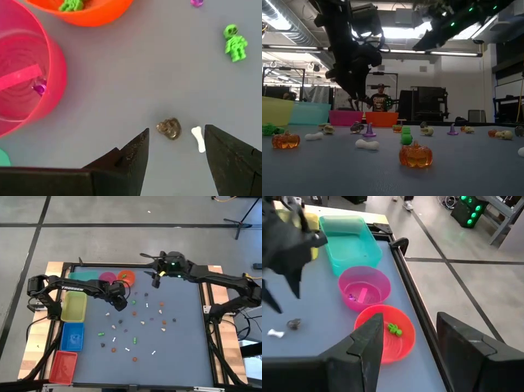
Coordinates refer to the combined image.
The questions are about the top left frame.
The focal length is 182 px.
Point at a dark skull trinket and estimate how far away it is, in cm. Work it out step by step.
Pixel: (170, 129)
Edge pixels: (165, 119), (174, 139)
Size in pixels = sqrt((174 - 165)**2 + (139 - 119)**2) = 22 px
Real size ~ 2.0 cm
Distance = focal length * real size / size in pixels = 182 * 2.0 / 22 = 16.5 cm
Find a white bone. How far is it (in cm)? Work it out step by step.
Pixel: (198, 139)
Edge pixels: (195, 127), (203, 152)
Size in pixels = sqrt((203 - 195)**2 + (152 - 127)**2) = 26 px
Real size ~ 2.5 cm
Distance = focal length * real size / size in pixels = 182 * 2.5 / 26 = 17.5 cm
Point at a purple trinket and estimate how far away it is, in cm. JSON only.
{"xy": [40, 87], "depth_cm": 17.8}
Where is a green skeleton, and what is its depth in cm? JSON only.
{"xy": [234, 43], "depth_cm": 17.2}
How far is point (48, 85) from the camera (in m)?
0.144
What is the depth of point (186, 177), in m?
0.176
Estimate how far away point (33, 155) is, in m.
0.179
